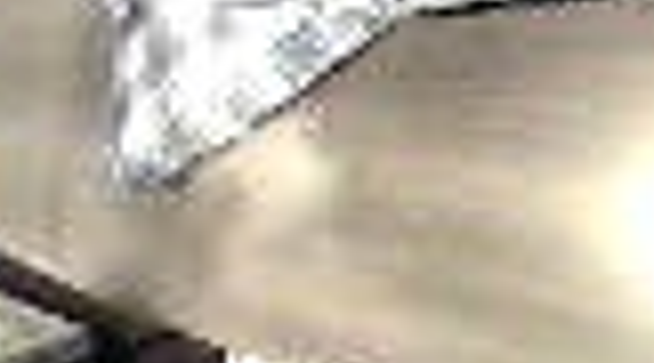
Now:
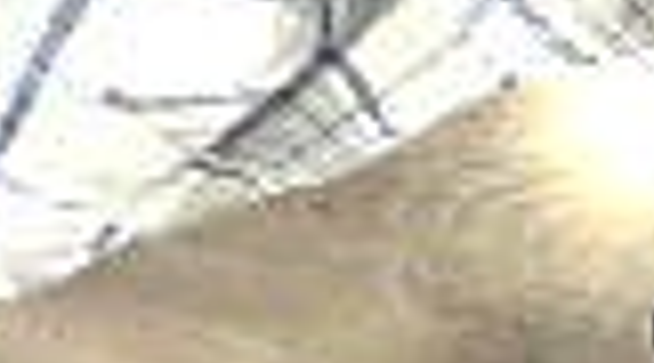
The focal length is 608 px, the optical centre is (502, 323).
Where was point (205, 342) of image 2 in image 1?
[523, 122]
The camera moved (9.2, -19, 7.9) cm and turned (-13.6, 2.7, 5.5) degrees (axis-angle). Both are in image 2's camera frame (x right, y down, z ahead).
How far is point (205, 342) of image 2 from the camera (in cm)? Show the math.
Same point in image 1: (523, 122)
Lens distortion: too large to triangulate
Depth by eye ≈ 21.1 cm
